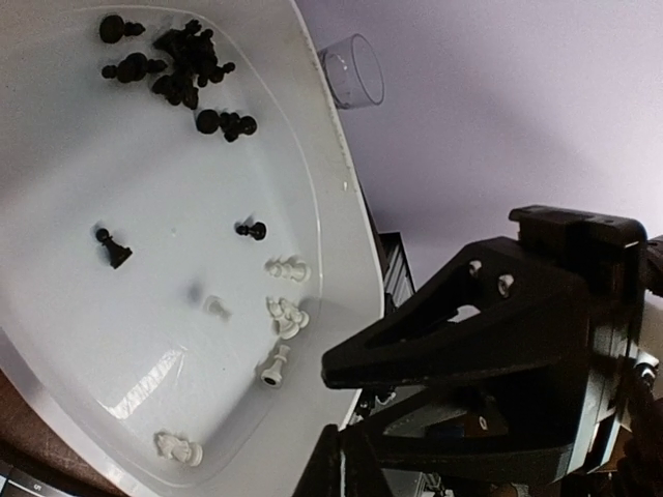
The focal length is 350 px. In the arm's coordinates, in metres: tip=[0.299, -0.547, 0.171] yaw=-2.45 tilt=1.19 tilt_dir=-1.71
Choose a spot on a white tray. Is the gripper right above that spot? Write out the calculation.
White tray: pixel (116, 354)
Going straight down, the gripper lands at: (108, 379)
Gap right in the picture ≈ 0.005 m
Gap up in the picture ≈ 0.015 m
Picture right, in the arm's axes = (cos(yaw), sin(yaw)) = (cos(-2.45), sin(-2.45)) = (-0.770, -0.638)
Picture up, in the arm's axes = (-sin(yaw), cos(yaw)) = (0.638, -0.770)
Move = gap right · picture right + gap up · picture up = 0.005 · (-0.770, -0.638) + 0.015 · (0.638, -0.770) = (0.006, -0.015) m
Goal = tip + move = (0.299, -0.547) + (0.006, -0.015) = (0.305, -0.562) m
Length of the move = √(0.006² + (-0.015)²) = 0.016 m
Lined up (within 0.02 m)? 0.016 < 0.02, so yes
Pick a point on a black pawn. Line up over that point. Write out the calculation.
Black pawn: pixel (118, 254)
Going straight down, the gripper lands at: (108, 379)
Gap right in the picture ≈ -0.005 m (measured parallel to the ground, though from here the point appears right of the landing spot)
Gap up in the picture ≈ 0.073 m
Picture right, in the arm's axes = (cos(yaw), sin(yaw)) = (cos(-2.45), sin(-2.45)) = (-0.770, -0.638)
Picture up, in the arm's axes = (-sin(yaw), cos(yaw)) = (0.638, -0.770)
Move = gap right · picture right + gap up · picture up = -0.005 · (-0.770, -0.638) + 0.073 · (0.638, -0.770) = (0.050, -0.053) m
Goal = tip + move = (0.299, -0.547) + (0.050, -0.053) = (0.349, -0.600) m
Length of the move = √(0.050² + (-0.053)²) = 0.073 m
Already lined up (within 0.02 m)? 0.073 ≥ 0.02, so no
